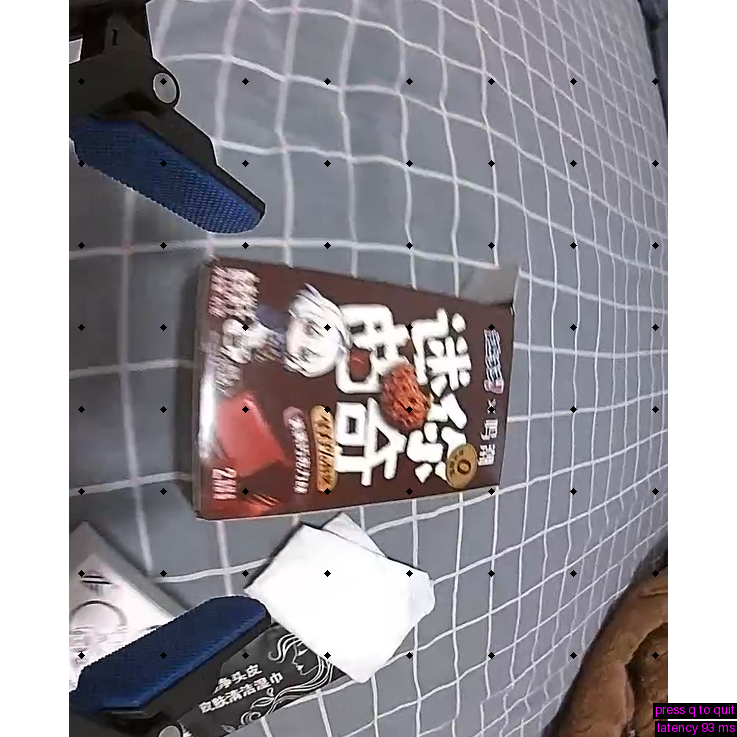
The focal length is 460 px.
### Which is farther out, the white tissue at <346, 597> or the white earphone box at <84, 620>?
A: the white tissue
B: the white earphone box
A

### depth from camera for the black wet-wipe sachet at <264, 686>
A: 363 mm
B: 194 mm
B

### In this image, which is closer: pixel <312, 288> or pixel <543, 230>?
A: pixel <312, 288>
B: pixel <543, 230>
A

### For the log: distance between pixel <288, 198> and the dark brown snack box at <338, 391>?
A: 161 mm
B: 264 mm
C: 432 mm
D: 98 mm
D

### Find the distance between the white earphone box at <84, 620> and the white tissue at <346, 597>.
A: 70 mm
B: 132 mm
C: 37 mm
B

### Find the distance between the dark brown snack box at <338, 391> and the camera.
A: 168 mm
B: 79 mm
A

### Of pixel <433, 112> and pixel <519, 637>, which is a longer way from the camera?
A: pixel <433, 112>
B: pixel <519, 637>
B

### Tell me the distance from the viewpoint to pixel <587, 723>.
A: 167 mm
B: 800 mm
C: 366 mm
C

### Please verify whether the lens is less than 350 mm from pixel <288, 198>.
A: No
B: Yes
B

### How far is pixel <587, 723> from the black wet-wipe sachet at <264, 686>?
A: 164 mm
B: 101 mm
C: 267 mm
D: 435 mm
D

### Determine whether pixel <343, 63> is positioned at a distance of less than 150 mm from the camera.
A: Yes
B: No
B

